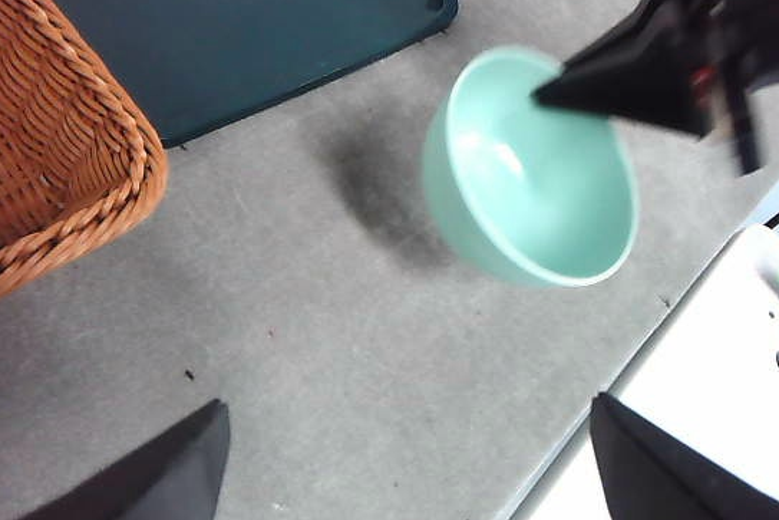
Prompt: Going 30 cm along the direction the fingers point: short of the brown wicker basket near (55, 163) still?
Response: no

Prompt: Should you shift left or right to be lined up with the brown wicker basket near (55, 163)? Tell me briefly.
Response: From what I can see, left.

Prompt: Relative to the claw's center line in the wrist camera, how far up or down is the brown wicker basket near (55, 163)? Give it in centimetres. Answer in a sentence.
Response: It's 0.8 cm up.

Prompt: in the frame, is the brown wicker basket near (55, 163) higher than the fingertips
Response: Yes.

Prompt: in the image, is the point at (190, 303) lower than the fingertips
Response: No.

